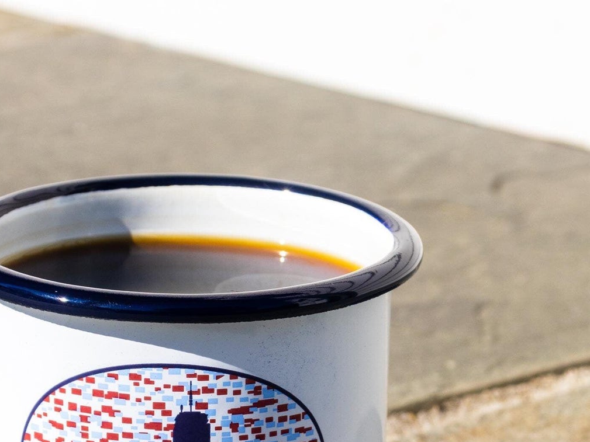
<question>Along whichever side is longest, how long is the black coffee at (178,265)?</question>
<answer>I'd put the black coffee at (178,265) at 7.3 cm.</answer>
